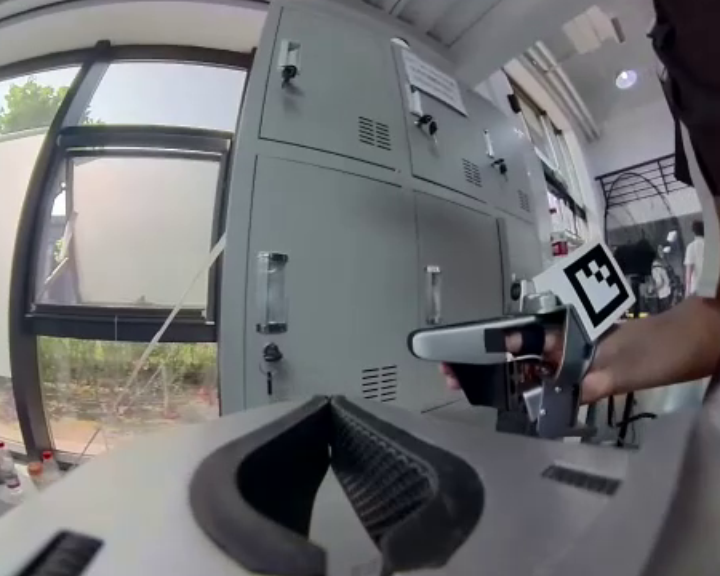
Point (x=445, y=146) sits 51.9 centimeters from the camera.
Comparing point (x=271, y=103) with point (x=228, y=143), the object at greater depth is point (x=228, y=143).
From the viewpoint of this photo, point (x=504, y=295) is 57.0 centimeters away.
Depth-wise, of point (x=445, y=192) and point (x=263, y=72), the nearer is point (x=263, y=72).
